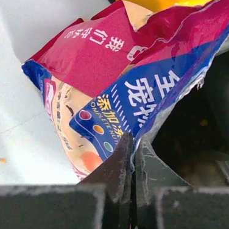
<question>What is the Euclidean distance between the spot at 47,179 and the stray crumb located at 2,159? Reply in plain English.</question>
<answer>Straight line: 7 cm.</answer>
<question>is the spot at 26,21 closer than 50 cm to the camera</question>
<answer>yes</answer>
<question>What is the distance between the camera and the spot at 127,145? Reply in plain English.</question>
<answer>12 cm or so.</answer>
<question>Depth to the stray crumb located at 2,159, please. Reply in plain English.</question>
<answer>The stray crumb located at 2,159 sits about 38 cm away.</answer>
